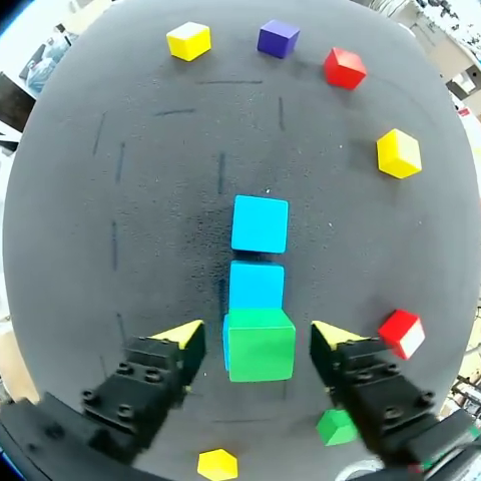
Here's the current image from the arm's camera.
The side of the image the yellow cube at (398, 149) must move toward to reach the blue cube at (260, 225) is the left.
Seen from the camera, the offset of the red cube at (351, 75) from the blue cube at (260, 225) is 3.4 inches to the right, 5.8 inches up and 0.7 inches forward.
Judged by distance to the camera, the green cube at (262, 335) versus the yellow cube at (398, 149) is closer.
